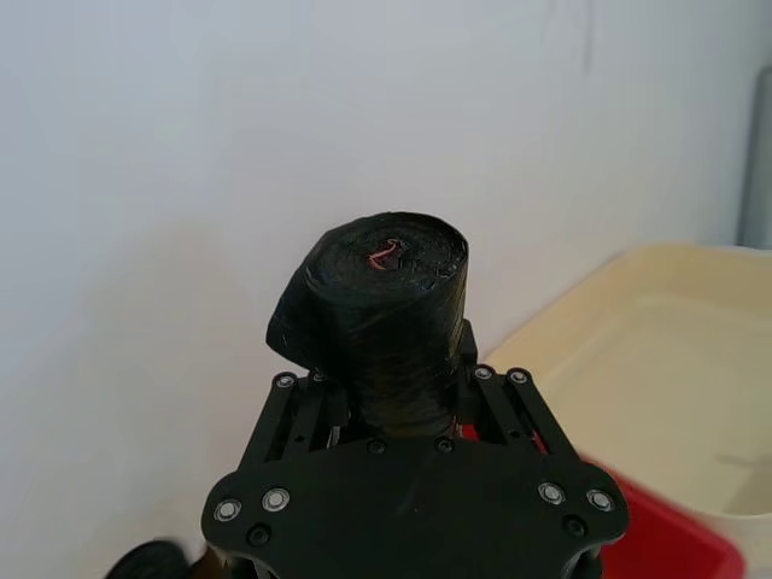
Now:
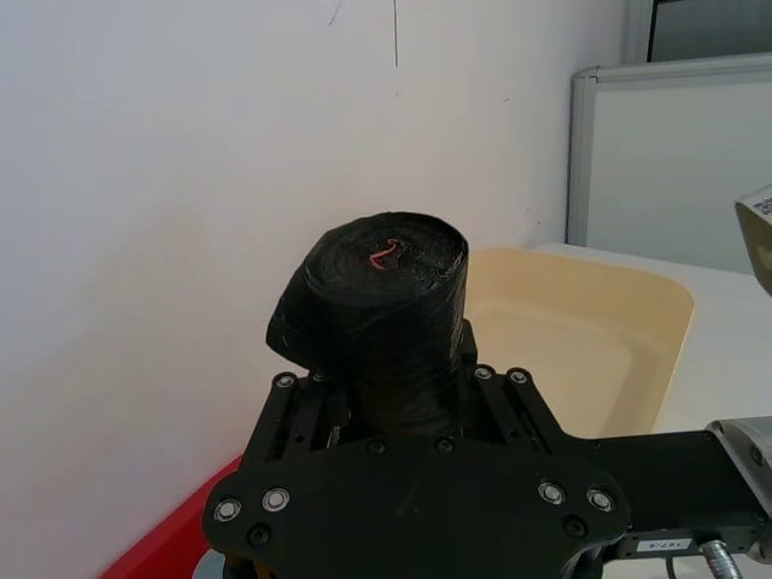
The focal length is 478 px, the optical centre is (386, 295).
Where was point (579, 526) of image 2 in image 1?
on the gripper
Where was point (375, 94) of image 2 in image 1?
[570, 95]
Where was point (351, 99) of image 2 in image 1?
[551, 99]
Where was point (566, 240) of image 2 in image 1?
[740, 245]
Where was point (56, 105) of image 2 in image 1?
[359, 108]
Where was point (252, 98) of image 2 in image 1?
[478, 100]
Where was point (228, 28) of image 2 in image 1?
[468, 44]
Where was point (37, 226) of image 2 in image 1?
[338, 194]
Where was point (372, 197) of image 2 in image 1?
[560, 187]
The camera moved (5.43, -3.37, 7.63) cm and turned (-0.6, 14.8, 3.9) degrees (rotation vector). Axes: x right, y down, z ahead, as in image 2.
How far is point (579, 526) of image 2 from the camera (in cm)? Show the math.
In image 1: it moves with the camera, so can't triangulate
Depth by eye ≈ 9.5 cm
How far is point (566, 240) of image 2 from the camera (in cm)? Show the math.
In image 1: (740, 245)
Lens distortion: small
Without the rotation = (740, 245) rotated by (0.6, -14.8, -3.9) degrees = (573, 230)
Parallax in y = 230 - 240 = -10 px
Pixels from centre = 230 - 295 = -65 px
Depth = (focal length × move down - pixels from centre × move ahead) / parallax = (478 × (-3.37) - (-65) × 7.63) / (-10) = (-1610.86 - (-495.95)) / (-10) = -1114.91 / (-10) = 111.5 cm
